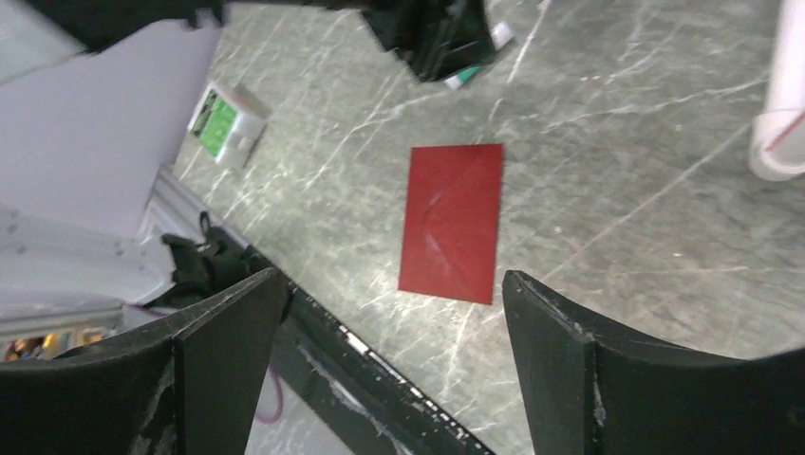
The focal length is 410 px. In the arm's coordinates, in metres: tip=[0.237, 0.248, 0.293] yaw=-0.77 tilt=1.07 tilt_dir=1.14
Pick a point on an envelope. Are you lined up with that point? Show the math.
Envelope: at (457, 171)
Going straight down, the gripper lands at: (560, 271)
Error right in the image ≈ -0.102 m
Error up in the image ≈ 0.108 m
Image right, in the arm's axes = (cos(yaw), sin(yaw)) = (cos(-0.77), sin(-0.77)) = (0.718, -0.696)
Image up, in the arm's axes = (-sin(yaw), cos(yaw)) = (0.696, 0.718)
Move = error right × image right + error up × image up = -0.102 × (0.718, -0.696) + 0.108 × (0.696, 0.718) = (0.002, 0.149) m
Goal = tip + move = (0.237, 0.248) + (0.002, 0.149) = (0.239, 0.397) m
Distance to move = √(0.002² + 0.149²) = 0.149 m
Lined up (within 0.02 m)? 0.149 ≥ 0.02, so no
